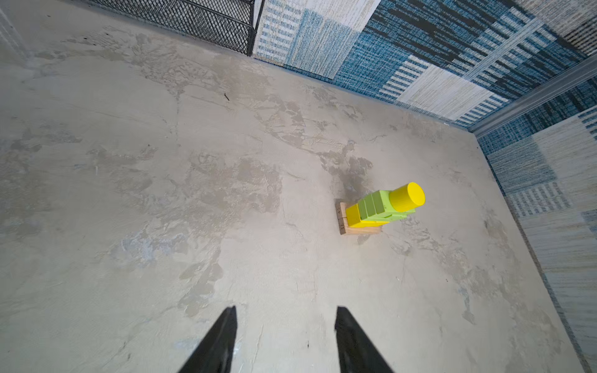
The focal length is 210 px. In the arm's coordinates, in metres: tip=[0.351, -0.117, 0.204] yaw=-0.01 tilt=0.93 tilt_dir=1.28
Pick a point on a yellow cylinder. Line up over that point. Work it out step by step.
Yellow cylinder: at (406, 196)
Where the gripper would land: (229, 287)
Error right in the picture: about 0.199 m
Error up in the picture: about 0.098 m
Picture right, in the arm's axes = (cos(yaw), sin(yaw)) = (cos(-0.01), sin(-0.01)) = (1.000, -0.010)
Picture up, in the arm's axes = (-sin(yaw), cos(yaw)) = (0.010, 1.000)
Move = error right * picture right + error up * picture up = 0.199 * (1.000, -0.010) + 0.098 * (0.010, 1.000) = (0.200, 0.096) m
Target = tip + move = (0.351, -0.117) + (0.200, 0.096) = (0.551, -0.021) m
Length of the move = sqrt(0.200^2 + 0.096^2) = 0.222 m
Lined up to begin with (within 0.02 m)? 0.222 >= 0.02, so no
